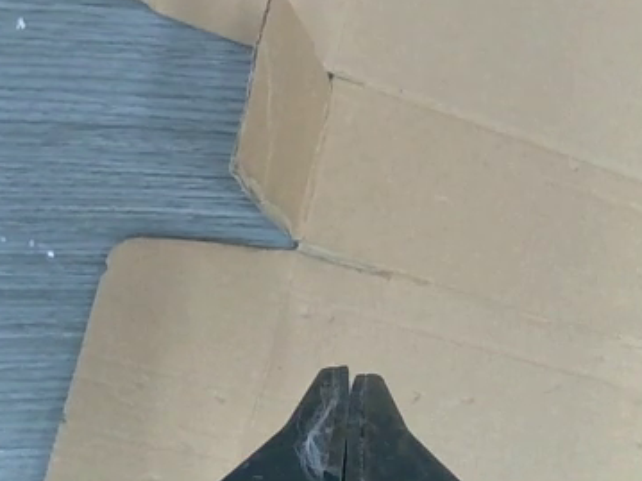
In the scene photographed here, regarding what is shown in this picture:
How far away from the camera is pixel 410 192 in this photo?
24.5cm

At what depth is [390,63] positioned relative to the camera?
247mm

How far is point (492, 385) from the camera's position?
245mm

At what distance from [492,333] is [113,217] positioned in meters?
0.135

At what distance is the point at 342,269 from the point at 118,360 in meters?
0.079

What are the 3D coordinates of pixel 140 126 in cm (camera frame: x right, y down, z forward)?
(-5.8, -3.6, 23.2)

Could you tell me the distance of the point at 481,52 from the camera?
0.252 meters

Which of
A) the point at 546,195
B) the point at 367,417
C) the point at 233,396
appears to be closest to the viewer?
the point at 367,417

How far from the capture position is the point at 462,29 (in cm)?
25.1

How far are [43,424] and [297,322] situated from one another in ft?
0.286

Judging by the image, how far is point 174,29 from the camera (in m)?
0.235

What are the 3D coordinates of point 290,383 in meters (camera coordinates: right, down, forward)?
(-0.010, 0.048, 0.234)

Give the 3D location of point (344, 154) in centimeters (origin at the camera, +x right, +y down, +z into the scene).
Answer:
(0.8, -2.9, 24.2)

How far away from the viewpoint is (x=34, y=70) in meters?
0.228

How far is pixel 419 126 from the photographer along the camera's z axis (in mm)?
247

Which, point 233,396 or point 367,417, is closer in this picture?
point 367,417

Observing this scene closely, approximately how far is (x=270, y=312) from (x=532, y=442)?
106mm

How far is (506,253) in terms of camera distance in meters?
0.249

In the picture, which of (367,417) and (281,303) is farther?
(281,303)

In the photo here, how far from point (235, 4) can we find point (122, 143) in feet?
0.195

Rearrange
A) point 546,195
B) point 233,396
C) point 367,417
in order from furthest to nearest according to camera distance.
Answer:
point 546,195, point 233,396, point 367,417

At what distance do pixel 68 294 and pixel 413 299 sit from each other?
11.4cm
